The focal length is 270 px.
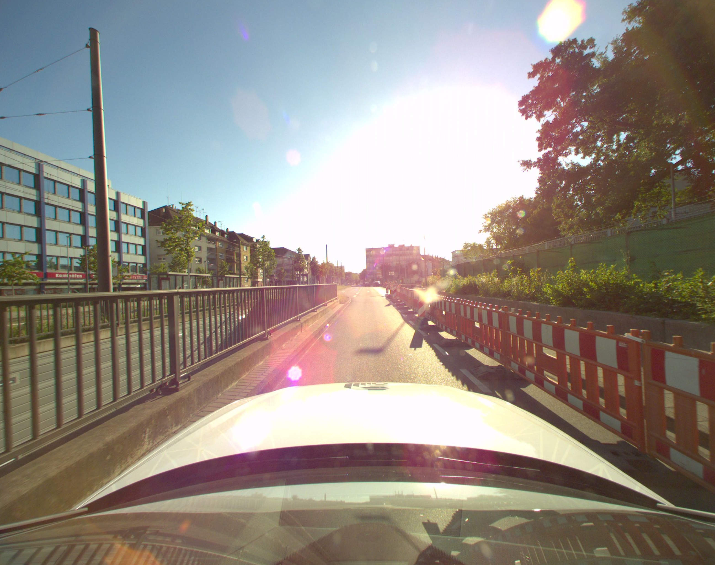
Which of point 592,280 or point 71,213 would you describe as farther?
point 71,213

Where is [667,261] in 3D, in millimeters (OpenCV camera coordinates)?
(7837, -502, 6885)

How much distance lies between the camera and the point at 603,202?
18.4m

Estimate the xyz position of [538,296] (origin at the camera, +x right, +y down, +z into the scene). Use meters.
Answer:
(5.40, 0.48, 8.23)

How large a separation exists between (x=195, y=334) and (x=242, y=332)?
1210 millimetres

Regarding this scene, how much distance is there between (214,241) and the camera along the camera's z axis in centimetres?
7221

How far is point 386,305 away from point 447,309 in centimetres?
1001

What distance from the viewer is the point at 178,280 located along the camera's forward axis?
1208 inches

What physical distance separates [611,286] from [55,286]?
54413 mm

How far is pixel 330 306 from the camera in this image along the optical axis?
43.5ft

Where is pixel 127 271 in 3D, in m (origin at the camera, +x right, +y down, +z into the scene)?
(-40.23, -1.68, 45.87)

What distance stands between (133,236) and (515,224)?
74516 millimetres

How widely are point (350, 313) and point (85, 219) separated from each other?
48266mm

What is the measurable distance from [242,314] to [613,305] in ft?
24.8

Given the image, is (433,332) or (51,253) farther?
(51,253)

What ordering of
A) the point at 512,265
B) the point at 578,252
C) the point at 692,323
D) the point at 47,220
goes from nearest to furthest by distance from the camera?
the point at 692,323
the point at 578,252
the point at 512,265
the point at 47,220

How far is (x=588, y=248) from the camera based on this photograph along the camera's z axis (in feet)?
31.4

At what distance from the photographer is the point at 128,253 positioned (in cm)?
4578

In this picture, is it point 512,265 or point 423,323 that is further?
point 512,265

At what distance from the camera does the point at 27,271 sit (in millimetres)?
27832

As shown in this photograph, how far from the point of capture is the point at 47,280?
112 ft

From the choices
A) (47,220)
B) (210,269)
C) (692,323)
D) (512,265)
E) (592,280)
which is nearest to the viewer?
(692,323)

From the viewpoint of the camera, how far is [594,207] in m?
18.8
